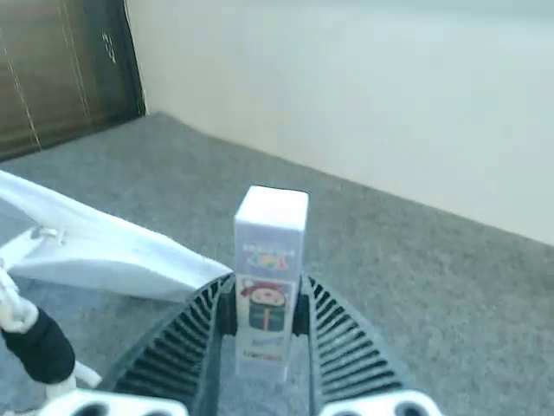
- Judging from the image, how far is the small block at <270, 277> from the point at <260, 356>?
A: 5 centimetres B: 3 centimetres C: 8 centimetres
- B
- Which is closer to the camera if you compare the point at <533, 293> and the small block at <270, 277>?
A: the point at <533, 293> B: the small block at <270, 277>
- B
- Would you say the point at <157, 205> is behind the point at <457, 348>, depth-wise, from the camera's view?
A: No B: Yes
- B
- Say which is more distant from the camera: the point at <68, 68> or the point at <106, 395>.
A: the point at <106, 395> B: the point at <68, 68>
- B
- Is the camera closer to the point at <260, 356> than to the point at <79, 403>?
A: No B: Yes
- A
